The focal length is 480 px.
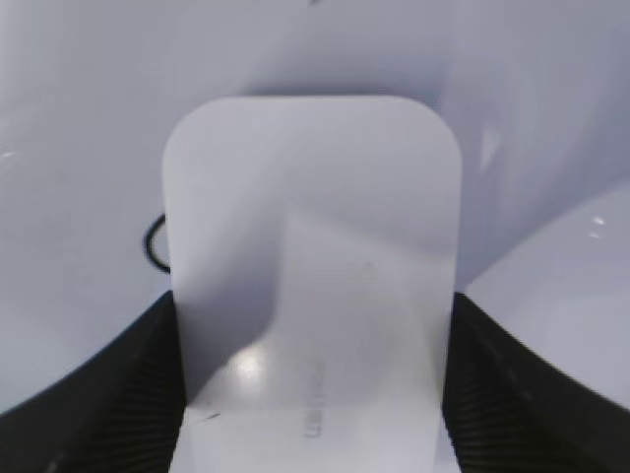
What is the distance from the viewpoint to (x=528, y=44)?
0.112m

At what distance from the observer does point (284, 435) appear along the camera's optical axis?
116 millimetres

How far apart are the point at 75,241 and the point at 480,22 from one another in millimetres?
120

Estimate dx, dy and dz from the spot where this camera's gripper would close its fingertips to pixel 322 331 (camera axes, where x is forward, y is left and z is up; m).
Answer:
(-0.014, -0.002, 0.000)

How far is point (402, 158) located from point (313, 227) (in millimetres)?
23

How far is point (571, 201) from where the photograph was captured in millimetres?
127

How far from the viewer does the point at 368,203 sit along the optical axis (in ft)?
0.329

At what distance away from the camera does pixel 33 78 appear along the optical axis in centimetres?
12.0

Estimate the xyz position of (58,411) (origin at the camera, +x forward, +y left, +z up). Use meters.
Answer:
(0.071, 0.038, -0.028)

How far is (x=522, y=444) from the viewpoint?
0.073 m

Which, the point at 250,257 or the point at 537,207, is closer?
the point at 250,257

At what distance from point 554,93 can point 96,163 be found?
0.116 m

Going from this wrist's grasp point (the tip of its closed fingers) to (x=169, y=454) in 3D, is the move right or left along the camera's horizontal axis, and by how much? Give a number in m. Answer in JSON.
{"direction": "left", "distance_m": 0.029}

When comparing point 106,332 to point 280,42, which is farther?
point 106,332

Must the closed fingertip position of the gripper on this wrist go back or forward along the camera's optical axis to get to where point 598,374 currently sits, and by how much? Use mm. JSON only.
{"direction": "forward", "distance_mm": 27}

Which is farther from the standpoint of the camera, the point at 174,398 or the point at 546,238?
the point at 546,238

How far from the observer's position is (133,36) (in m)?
0.115

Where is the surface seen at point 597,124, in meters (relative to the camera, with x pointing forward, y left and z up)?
(0.119, -0.068, 0.023)

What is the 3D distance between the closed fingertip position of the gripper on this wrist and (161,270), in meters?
0.048

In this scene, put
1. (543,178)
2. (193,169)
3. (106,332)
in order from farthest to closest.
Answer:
(106,332) > (543,178) > (193,169)

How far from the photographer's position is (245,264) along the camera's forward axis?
4.09 inches

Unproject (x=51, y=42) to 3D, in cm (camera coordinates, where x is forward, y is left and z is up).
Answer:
(11.6, 6.3, 4.2)

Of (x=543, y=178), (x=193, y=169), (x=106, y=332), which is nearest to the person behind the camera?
(x=193, y=169)

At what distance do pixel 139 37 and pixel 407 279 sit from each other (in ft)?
0.275

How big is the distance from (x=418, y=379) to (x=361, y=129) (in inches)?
2.29

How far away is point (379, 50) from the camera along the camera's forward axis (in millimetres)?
114

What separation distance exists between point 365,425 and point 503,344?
1.66 inches
